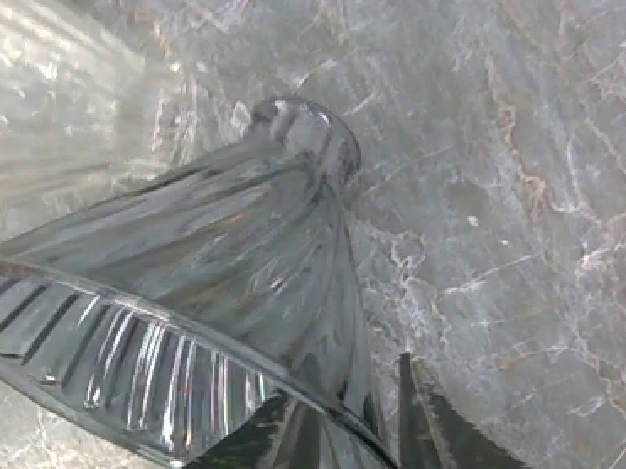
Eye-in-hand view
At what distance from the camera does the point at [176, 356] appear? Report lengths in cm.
I'd estimate 19 centimetres.
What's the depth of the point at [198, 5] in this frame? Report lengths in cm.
The point at [198, 5] sits about 22 centimetres away.
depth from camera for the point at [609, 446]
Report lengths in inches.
The point at [609, 446] sits about 9 inches away.
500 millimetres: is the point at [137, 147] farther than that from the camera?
nope
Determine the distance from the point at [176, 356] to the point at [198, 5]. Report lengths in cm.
Just about 10 centimetres.
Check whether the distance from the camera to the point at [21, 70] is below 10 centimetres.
nope
